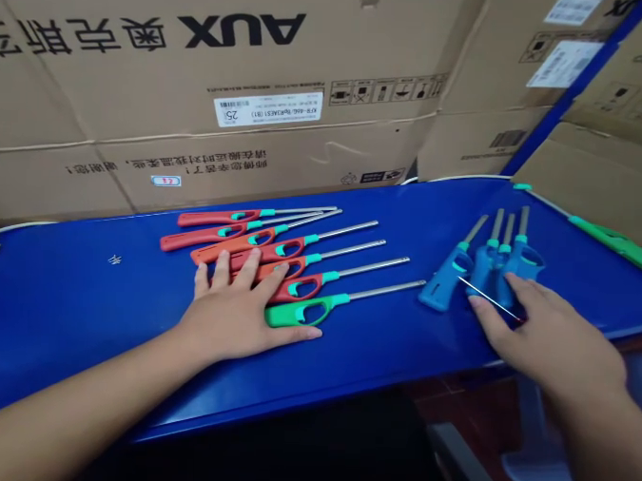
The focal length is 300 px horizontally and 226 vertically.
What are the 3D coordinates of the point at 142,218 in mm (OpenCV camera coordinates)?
(-314, -52, 494)

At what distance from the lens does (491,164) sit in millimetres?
655

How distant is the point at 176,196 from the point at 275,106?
0.25 metres

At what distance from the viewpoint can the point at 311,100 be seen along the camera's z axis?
391 millimetres

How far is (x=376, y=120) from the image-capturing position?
1.504 ft

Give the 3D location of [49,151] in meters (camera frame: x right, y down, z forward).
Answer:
(-0.359, -0.155, 0.346)

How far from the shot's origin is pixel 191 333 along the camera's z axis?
0.890 ft

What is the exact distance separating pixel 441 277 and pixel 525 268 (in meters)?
0.12

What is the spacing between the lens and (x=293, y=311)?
1.183 ft

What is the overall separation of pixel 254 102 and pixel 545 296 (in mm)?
453

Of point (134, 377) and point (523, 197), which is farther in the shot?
point (523, 197)

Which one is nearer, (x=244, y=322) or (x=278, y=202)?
(x=244, y=322)

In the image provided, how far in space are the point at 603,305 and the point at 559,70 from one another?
0.47 meters

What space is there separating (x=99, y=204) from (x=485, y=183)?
2.367 feet

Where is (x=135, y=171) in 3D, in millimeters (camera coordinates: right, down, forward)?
(-278, -136, 412)

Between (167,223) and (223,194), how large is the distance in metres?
0.12

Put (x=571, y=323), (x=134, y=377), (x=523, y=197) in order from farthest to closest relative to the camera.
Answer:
(x=523, y=197) > (x=571, y=323) > (x=134, y=377)

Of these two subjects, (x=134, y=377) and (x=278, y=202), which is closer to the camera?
(x=134, y=377)

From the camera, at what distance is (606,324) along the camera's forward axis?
0.53m

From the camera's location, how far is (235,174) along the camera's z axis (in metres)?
0.47

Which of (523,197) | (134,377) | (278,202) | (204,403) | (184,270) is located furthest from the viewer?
(523,197)

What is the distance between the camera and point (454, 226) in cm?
51.9

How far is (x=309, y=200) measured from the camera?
556mm
